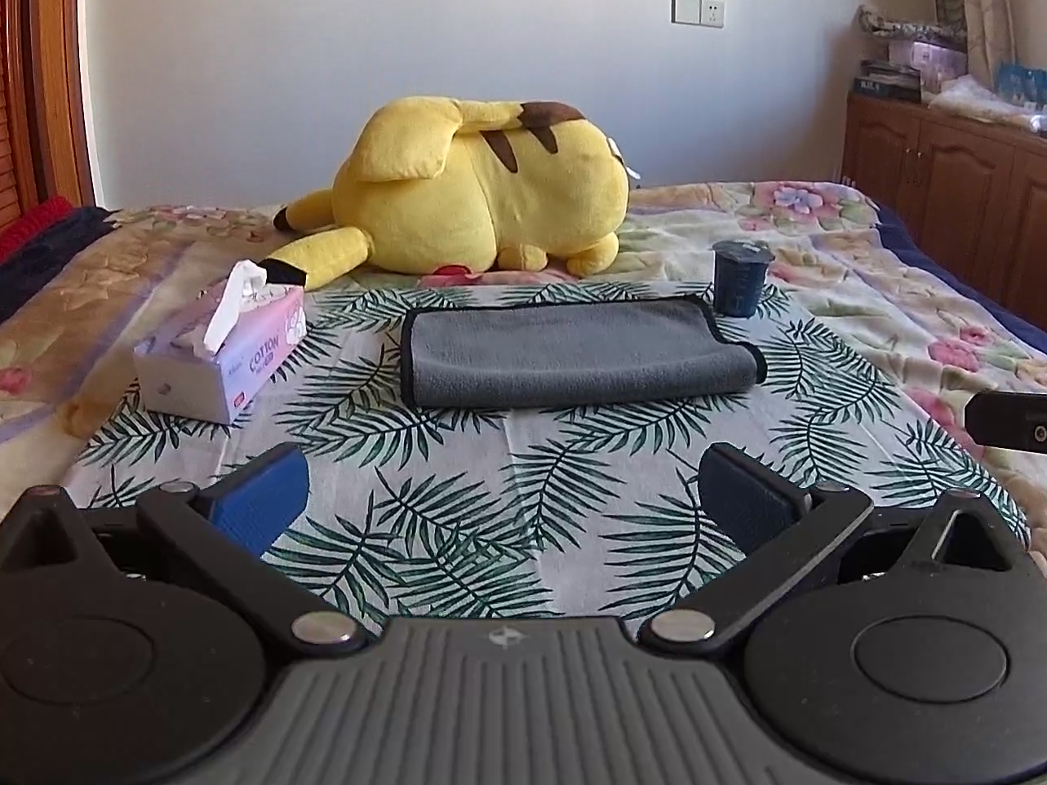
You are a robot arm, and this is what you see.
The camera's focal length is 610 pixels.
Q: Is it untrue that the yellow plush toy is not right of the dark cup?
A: no
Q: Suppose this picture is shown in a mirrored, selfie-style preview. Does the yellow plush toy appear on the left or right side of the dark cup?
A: right
